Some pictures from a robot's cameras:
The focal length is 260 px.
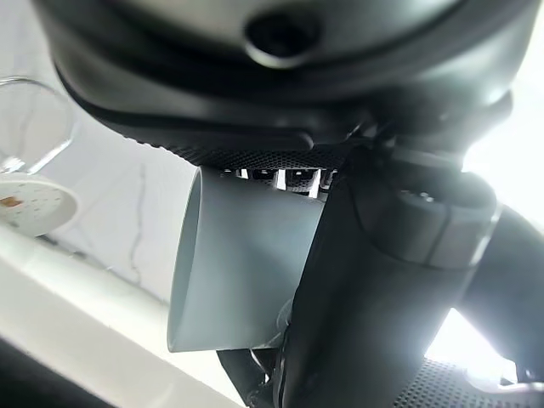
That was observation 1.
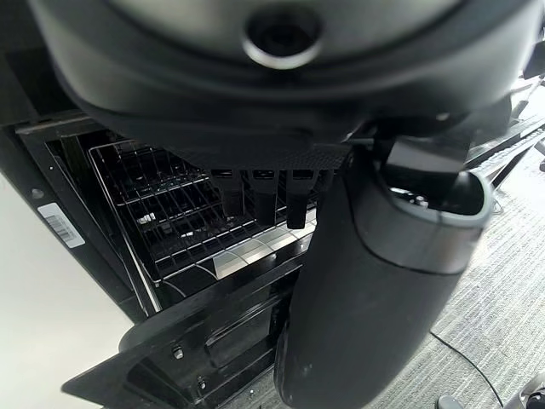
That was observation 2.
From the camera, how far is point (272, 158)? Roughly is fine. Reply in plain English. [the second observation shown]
Relative to the camera, point (272, 158) sits at a depth of 3 inches.
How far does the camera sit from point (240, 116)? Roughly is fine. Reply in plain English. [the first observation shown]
Looking through the camera, point (240, 116) is about 2 inches away.
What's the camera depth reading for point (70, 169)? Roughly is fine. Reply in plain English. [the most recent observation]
From where the picture was taken, point (70, 169) is about 11 inches away.
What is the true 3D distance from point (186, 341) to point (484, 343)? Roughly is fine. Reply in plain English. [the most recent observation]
distance from point (186, 341) to point (484, 343) is roughly 37 inches
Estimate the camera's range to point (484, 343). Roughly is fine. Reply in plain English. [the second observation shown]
The depth of point (484, 343) is 30 inches.
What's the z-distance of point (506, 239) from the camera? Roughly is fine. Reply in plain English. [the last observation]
The distance between the lens and point (506, 239) is 39 inches.
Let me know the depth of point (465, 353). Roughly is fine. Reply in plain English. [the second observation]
Measured from the camera, point (465, 353) is 30 inches away.
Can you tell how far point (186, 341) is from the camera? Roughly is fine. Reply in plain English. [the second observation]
Point (186, 341) is at a depth of 7 inches.
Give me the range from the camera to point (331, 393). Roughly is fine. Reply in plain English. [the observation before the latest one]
Point (331, 393) sits 3 inches from the camera.
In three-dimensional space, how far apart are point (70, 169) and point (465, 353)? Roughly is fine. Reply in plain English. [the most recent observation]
As the crow flies, point (70, 169) to point (465, 353) is 39 inches.
